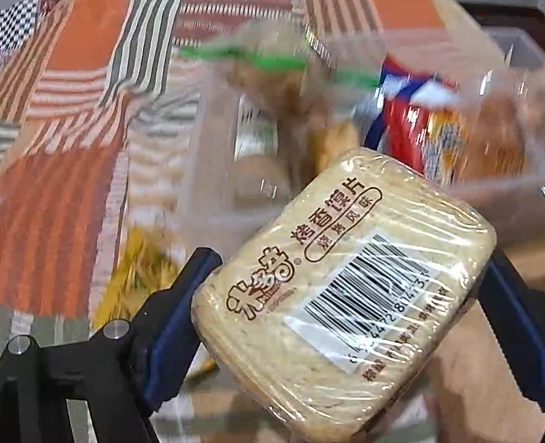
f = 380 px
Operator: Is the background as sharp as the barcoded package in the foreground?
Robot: No, the background is blurrier than the barcoded package.
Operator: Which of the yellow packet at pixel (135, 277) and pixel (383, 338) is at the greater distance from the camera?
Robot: yellow packet at pixel (135, 277)
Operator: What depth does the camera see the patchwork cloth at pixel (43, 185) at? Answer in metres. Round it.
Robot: 0.31
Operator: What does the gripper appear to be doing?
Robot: It appears to be holding a wrapped snack package near a clear bin, either picking it up or putting it away.
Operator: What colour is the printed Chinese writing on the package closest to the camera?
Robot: The writing is brown.
